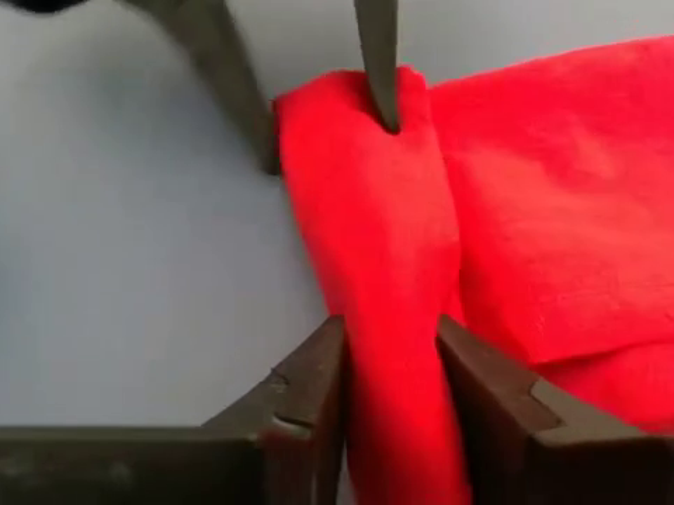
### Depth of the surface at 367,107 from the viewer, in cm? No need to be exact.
14 cm

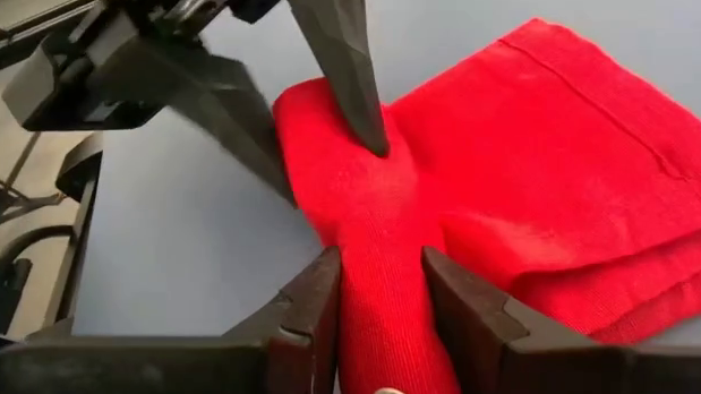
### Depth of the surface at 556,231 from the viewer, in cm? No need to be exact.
10 cm

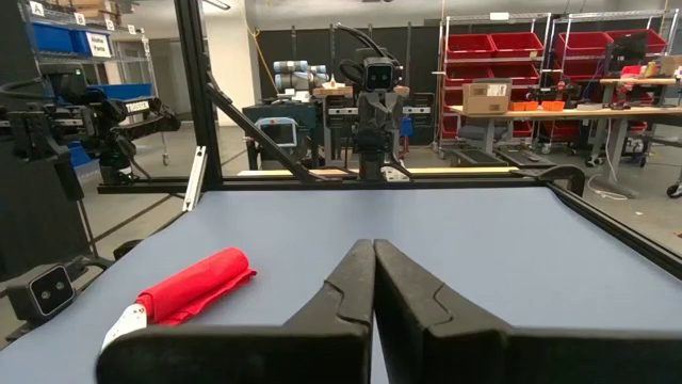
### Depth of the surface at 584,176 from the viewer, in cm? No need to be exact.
71 cm

